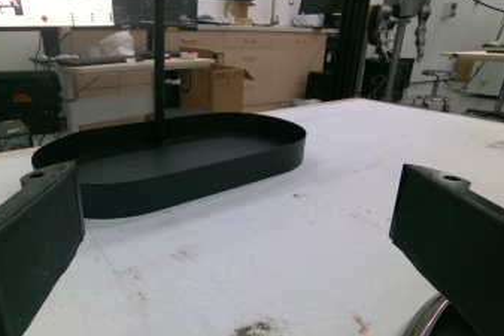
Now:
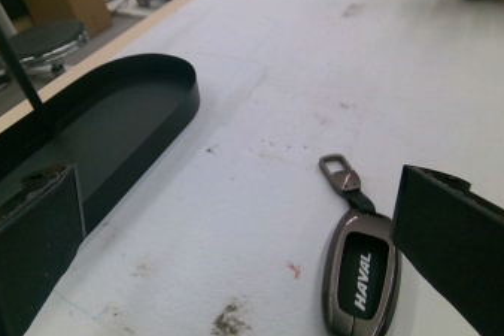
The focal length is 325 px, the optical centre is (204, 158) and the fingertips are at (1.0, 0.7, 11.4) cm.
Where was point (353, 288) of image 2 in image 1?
out of view
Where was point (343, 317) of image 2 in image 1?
out of view
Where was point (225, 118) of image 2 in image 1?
[323, 180]
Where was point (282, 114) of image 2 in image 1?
[389, 193]
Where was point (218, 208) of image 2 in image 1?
[286, 239]
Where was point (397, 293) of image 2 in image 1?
out of view
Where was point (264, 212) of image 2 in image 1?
[339, 260]
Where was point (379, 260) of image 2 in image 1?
out of view
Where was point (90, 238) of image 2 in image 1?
[146, 216]
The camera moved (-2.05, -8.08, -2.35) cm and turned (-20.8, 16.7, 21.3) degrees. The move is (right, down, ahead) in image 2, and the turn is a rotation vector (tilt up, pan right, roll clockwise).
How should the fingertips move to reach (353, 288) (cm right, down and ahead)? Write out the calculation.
In image 1: out of view, so can't triangulate
Estimated depth ≈ 18.9 cm
Right of the camera = (x − centre x) × depth / focal length = (353 − 204) × 18.9 / 325 = 8.7 cm
Down from the camera = (y − centre y) × depth / focal length = (288 − 158) × 18.9 / 325 = 7.6 cm
Offset = (right, down, depth) − fingertips = (8.7, 7.6, 18.9) − (1.0, 0.7, 11.4) = (7.7, 6.9, 7.5) cm
Between the fingers? no
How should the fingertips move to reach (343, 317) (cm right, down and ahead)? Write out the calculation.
In image 1: out of view, so can't triangulate
Estimated depth ≈ 17.7 cm
Right of the camera = (x − centre x) × depth / focal length = (343 − 204) × 17.7 / 325 = 7.6 cm
Down from the camera = (y − centre y) × depth / focal length = (317 − 158) × 17.7 / 325 = 8.7 cm
Offset = (right, down, depth) − fingertips = (7.6, 8.7, 17.7) − (1.0, 0.7, 11.4) = (6.6, 8.0, 6.3) cm
Between the fingers? no
